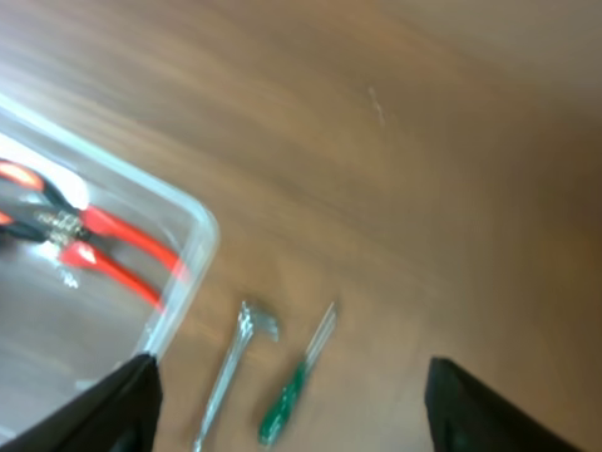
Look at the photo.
| distance from camera to the point at (284,207) | 38.7 centimeters |
| the point at (554,334) z-depth | 42.7 centimeters |
| 3D dist the point at (75,173) to the point at (152,37) | 15.2 centimeters |
| the point at (75,173) z-depth | 35.2 centimeters |
| camera proximity the point at (152,37) vs the point at (23,207) | the point at (23,207) |
| the point at (80,266) distance from lens | 34.0 centimeters |
| straight-line distance the point at (554,334) to the point at (284,207) | 31.3 centimeters |
